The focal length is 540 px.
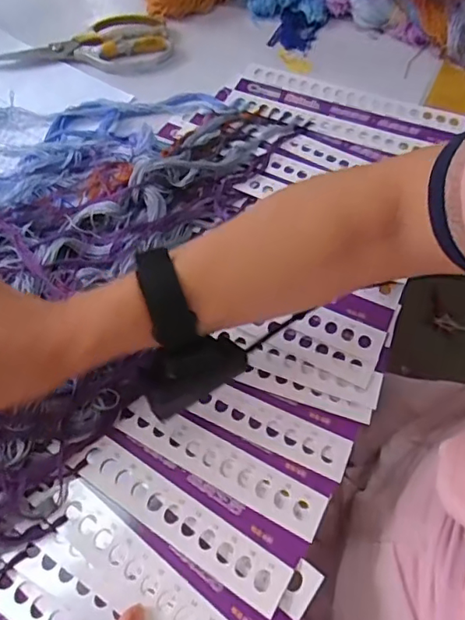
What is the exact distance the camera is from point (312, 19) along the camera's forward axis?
651mm

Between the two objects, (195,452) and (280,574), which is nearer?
(280,574)

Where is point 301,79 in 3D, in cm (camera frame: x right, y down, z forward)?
(7.8, -26.2, 59.8)

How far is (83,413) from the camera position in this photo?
38.6 centimetres

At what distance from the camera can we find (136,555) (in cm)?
35.3

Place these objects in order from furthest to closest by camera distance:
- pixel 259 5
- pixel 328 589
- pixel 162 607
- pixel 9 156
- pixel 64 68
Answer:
pixel 259 5, pixel 64 68, pixel 9 156, pixel 328 589, pixel 162 607

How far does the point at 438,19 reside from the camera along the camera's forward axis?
2.115ft

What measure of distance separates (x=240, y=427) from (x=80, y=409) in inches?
4.49

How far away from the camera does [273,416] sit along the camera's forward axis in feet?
1.309

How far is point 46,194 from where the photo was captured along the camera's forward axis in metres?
0.487

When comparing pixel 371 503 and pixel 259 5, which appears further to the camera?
pixel 259 5

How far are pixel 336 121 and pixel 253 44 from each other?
170mm

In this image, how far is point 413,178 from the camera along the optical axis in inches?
12.05

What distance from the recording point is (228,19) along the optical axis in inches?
26.07

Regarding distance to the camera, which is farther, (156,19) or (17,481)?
(156,19)

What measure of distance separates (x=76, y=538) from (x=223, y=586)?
97mm

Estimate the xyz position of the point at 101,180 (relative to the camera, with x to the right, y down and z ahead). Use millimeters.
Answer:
(-124, -123, 499)

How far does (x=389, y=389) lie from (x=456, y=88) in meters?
0.358

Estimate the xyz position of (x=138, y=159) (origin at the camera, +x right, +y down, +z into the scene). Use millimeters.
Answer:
(-90, -144, 502)

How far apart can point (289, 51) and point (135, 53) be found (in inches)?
7.21

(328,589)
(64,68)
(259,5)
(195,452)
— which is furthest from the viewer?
(259,5)

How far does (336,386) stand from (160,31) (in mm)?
470

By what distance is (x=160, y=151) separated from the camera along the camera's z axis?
0.510m
